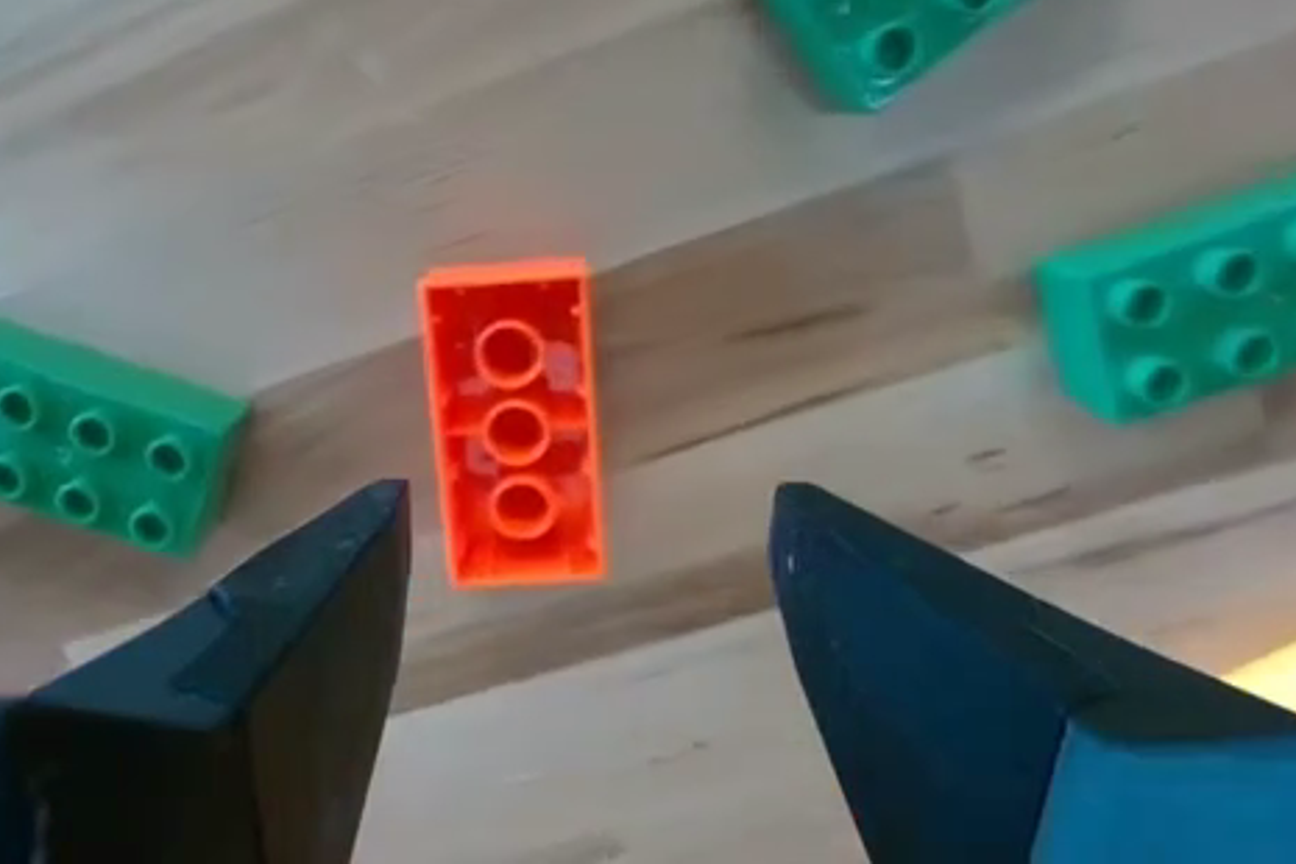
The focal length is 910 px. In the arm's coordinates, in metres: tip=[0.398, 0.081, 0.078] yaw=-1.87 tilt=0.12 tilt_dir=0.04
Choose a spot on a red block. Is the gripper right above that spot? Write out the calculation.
Red block: pixel (511, 427)
Spot straight below the gripper: (590, 366)
Gap right in the image ≈ -0.016 m
Gap up in the image ≈ -0.006 m
Image right, in the arm's axes = (cos(yaw), sin(yaw)) = (cos(-1.87), sin(-1.87)) = (-0.295, -0.956)
Image up, in the arm's axes = (-sin(yaw), cos(yaw)) = (0.956, -0.295)
Move = gap right × image right + gap up × image up = -0.016 × (-0.295, -0.956) + (-0.006) × (0.956, -0.295) = (-0.001, 0.017) m
New position = tip + move = (0.398, 0.081) + (-0.001, 0.017) = (0.397, 0.098) m
Length of the move = √((-0.001)² + 0.017²) = 0.017 m
Lined up (within 0.02 m)? 0.017 < 0.02, so yes
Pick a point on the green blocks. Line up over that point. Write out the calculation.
Green blocks: pixel (76, 430)
Spot straight below the gripper: (590, 366)
Gap right in the image ≈ -0.104 m
Gap up in the image ≈ -0.008 m
Image right, in the arm's axes = (cos(yaw), sin(yaw)) = (cos(-1.87), sin(-1.87)) = (-0.295, -0.956)
Image up, in the arm's axes = (-sin(yaw), cos(yaw)) = (0.956, -0.295)
Move = gap right × image right + gap up × image up = -0.104 × (-0.295, -0.956) + (-0.008) × (0.956, -0.295) = (0.023, 0.102) m
New position = tip + move = (0.398, 0.081) + (0.023, 0.102) = (0.421, 0.183) m
Length of the move = √(0.023² + 0.102²) = 0.105 m
Lined up to begin with (within 0.02 m)? 0.105 ≥ 0.02, so no
